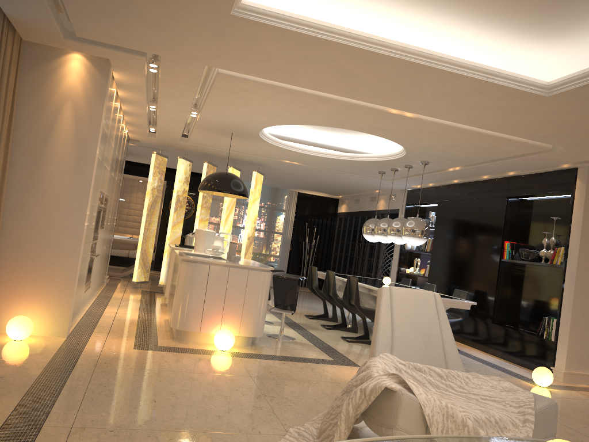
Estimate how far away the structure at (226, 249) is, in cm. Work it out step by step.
Edges: (220, 231), (227, 259)
True size ≈ 34.1 cm
Apparent size = √((227 − 220)² + (259 − 231)²) = 29 px
Focal length ≈ 510 px
Distance = focal length × true size ÷ apparent size = 510 × 34.1 ÷ 29 = 599.7 cm
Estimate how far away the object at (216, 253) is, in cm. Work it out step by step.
Edges: (205, 251), (224, 254)
True size ≈ 25.8 cm
Apparent size = √((224 − 205)² + (254 − 251)²) = 19 px
Distance = focal length × true size ÷ apparent size = 510 × 25.8 ÷ 19 = 692.5 cm
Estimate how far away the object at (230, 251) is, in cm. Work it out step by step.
Edges: (234, 242), (229, 261)
True size ≈ 22.2 cm
Apparent size = √((234 − 229)² + (261 − 242)²) = 20 px
Distance = focal length × true size ÷ apparent size = 510 × 22.2 ÷ 20 = 566.1 cm
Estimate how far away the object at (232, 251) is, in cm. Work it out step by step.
Edges: (233, 242), (231, 261)
True size ≈ 22.0 cm
Apparent size = √((233 − 231)² + (261 − 242)²) = 19 px
Distance = focal length × true size ÷ apparent size = 510 × 22.0 ÷ 19 = 590.5 cm
